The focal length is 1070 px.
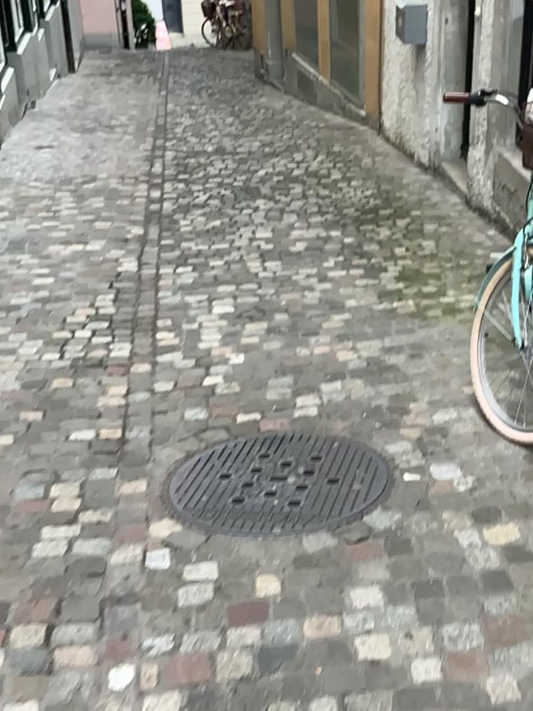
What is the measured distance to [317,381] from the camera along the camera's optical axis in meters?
4.06

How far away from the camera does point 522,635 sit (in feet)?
8.11

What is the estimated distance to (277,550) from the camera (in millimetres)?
2955

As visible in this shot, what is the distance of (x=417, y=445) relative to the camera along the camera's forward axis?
3.49m

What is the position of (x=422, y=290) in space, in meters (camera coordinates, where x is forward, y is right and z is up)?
(4.83, 0.71, 0.29)

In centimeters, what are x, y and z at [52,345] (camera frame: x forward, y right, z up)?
(452, -89, 4)

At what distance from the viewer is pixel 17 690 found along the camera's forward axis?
244 cm

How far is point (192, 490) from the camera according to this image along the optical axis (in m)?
3.34

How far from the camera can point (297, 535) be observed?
3.03 metres

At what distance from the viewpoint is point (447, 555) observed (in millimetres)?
2833

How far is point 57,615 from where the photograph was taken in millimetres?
2705
